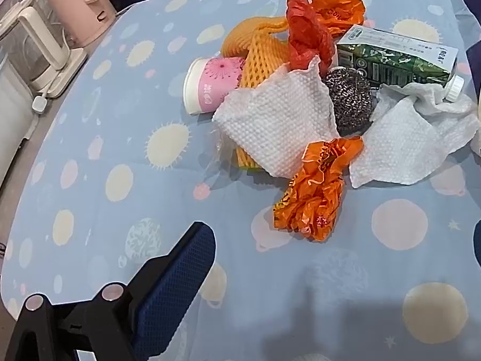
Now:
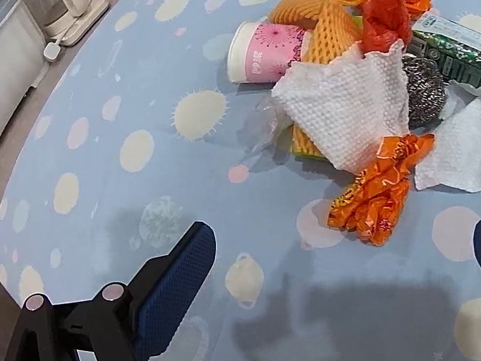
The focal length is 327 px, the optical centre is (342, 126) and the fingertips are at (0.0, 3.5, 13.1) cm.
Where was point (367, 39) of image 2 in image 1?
[292, 60]
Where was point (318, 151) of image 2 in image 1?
[255, 162]
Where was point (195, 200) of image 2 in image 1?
[170, 219]
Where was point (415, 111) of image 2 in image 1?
[343, 117]
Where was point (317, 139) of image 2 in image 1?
[253, 152]
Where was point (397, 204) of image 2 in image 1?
[330, 201]
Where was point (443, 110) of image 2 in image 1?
[373, 113]
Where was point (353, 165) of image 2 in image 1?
[289, 171]
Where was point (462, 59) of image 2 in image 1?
[387, 63]
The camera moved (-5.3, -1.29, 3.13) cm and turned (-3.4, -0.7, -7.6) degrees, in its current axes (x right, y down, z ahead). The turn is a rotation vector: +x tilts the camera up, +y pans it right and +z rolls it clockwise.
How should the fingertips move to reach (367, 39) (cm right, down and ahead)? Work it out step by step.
Same point in image 1: (292, 60)
Lens distortion: small
With the camera's turn undone = (292, 60) rotated by (3.4, 0.7, 7.6) degrees = (306, 34)
Shift in x = 306 - 367 = -61 px
Pixels from centre = 306 - 342 = -36 px
Depth = (focal length · move right - pixels from centre · move ahead) / shift = (327 · (-5.3) - (-36) · 3.13) / (-61) = (-1733.1 - (-112.68)) / (-61) = -1620.42 / (-61) = 26.6 cm
Right of the camera ≈ 2.2 cm
Down from the camera ≈ -7.2 cm
Offset = (right, down, depth) - fingertips = (2.2, -7.2, 26.6) - (0.0, 3.5, 13.1) = (2.2, -10.7, 13.5) cm
Would the fingertips close on that exact spot? no
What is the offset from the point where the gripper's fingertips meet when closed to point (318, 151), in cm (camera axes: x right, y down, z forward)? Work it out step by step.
Same point in image 1: (255, 162)
Lens distortion: small
With the camera's turn undone = (255, 162) rotated by (3.4, 0.7, 7.6) degrees = (257, 131)
Shift in x = 257 - 318 = -61 px
Pixels from centre = 257 - 342 = -85 px
Depth = (focal length · move right - pixels from centre · move ahead) / shift = (327 · (-5.3) - (-85) · 3.13) / (-61) = (-1733.1 - (-266.05)) / (-61) = -1467.05 / (-61) = 24.1 cm
Right of the camera = (x - centre x) · depth / focal length = (318 - 342) · 24.1 / 327 = -1.8 cm
Down from the camera = (y - centre y) · depth / focal length = (151 - 126) · 24.1 / 327 = 1.8 cm
Offset = (right, down, depth) - fingertips = (-1.8, 1.8, 24.1) - (0.0, 3.5, 13.1) = (-1.8, -1.7, 11.0) cm
Would the fingertips close on that exact spot? no
